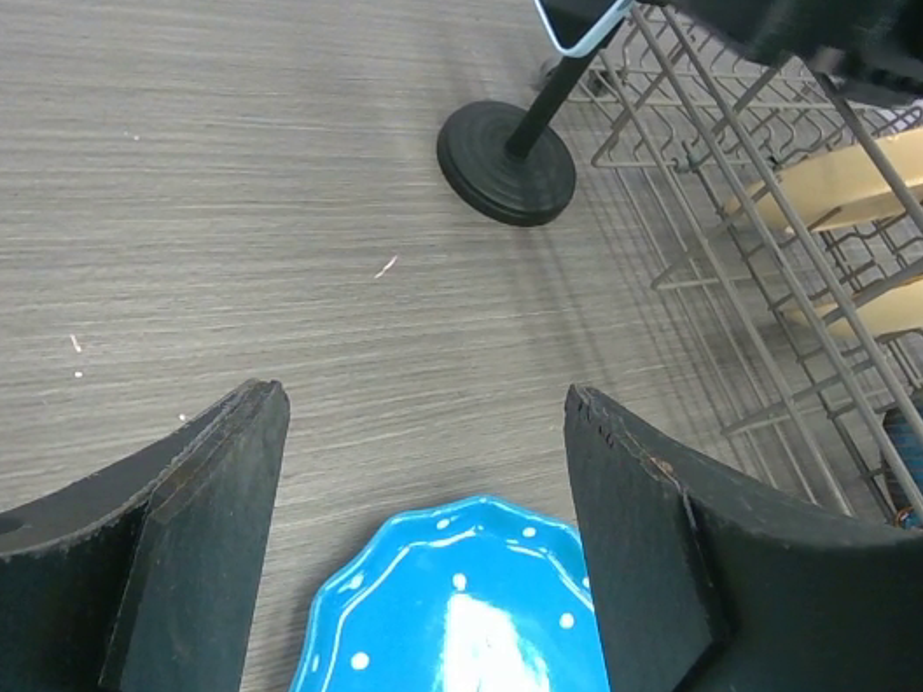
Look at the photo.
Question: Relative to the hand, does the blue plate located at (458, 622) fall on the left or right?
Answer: right

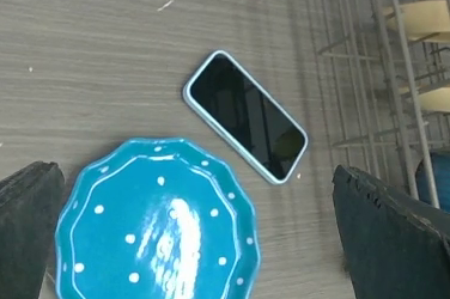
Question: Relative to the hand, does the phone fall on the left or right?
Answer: right

